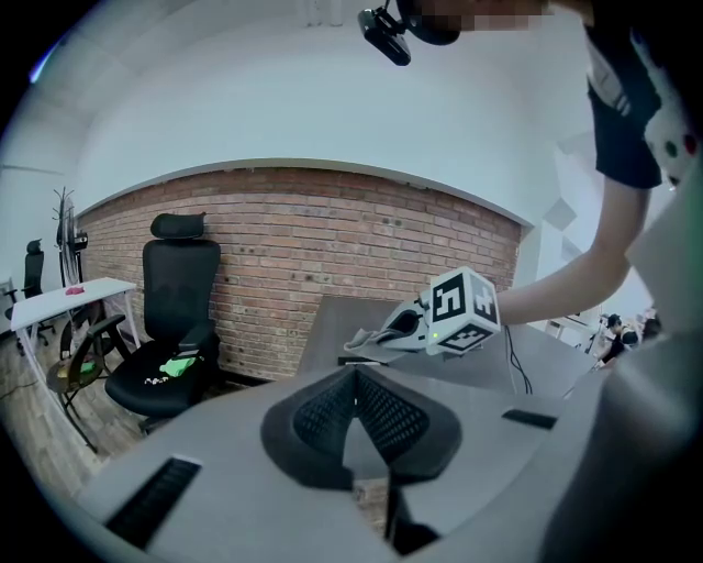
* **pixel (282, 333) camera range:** 37.4 inches
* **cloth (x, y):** (368, 344)
